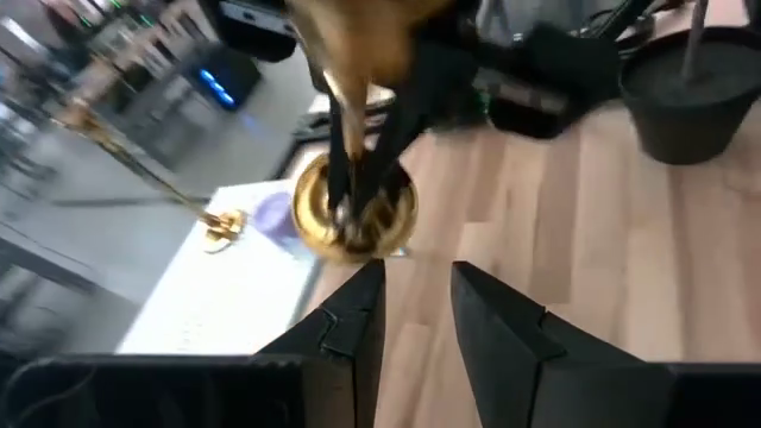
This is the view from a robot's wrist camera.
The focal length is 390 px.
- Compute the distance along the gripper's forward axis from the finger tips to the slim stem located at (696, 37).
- 29.8 centimeters
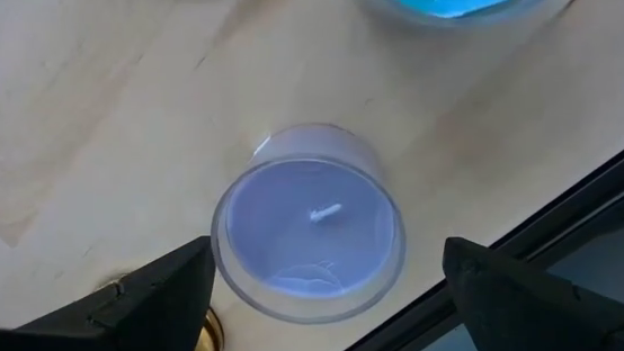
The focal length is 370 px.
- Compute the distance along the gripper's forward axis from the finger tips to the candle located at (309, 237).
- 1.2 centimeters
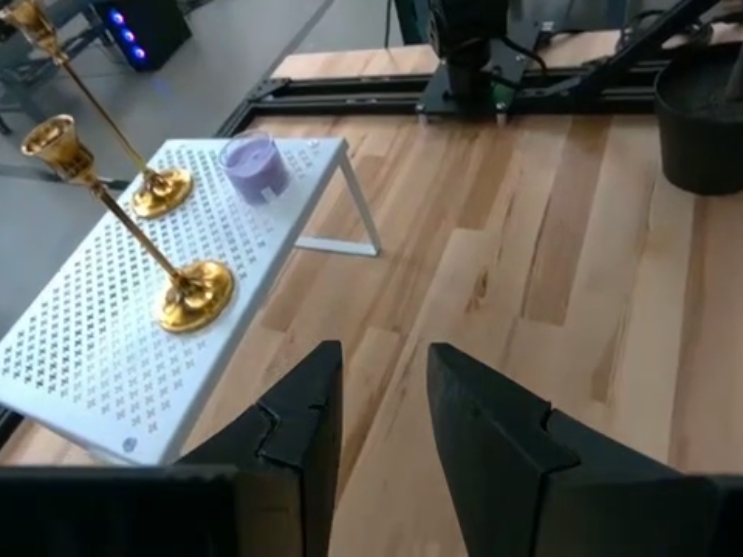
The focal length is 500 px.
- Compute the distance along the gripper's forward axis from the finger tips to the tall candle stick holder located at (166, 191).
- 39.2 centimeters
